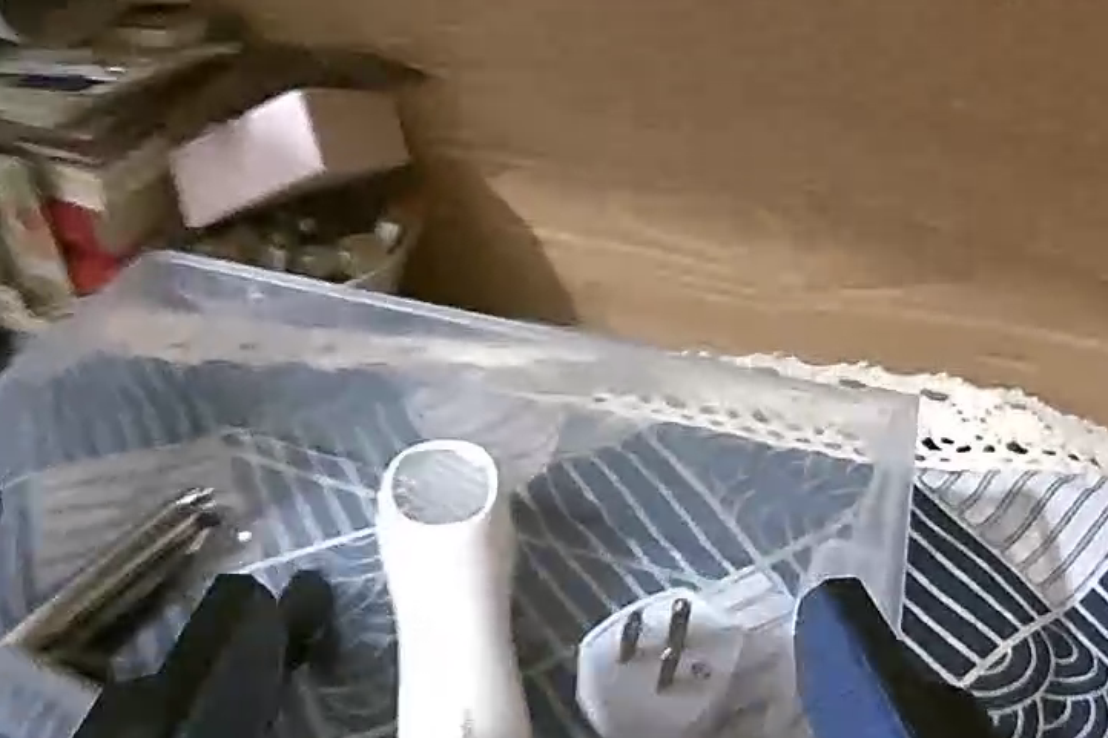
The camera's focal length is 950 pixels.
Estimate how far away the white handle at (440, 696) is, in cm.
24.1
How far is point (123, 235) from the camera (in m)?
0.363
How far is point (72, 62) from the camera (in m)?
0.324
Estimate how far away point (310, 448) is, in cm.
33.9
